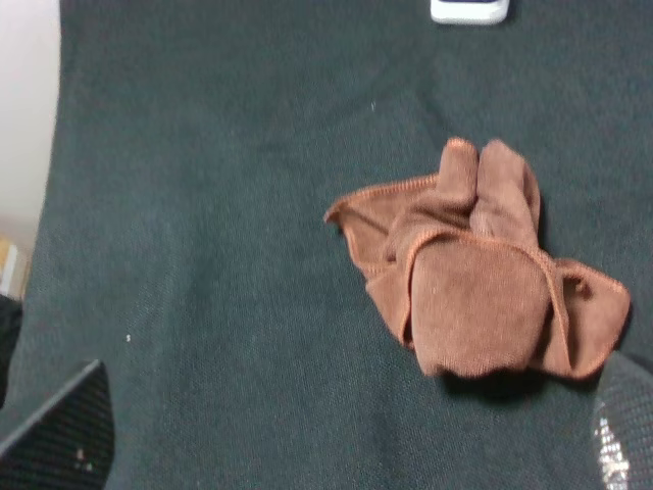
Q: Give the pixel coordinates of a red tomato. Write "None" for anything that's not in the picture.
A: None
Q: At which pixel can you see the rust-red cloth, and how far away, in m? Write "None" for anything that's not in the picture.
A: <480, 271>, 0.341 meters
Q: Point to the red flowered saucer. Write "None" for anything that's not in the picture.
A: None
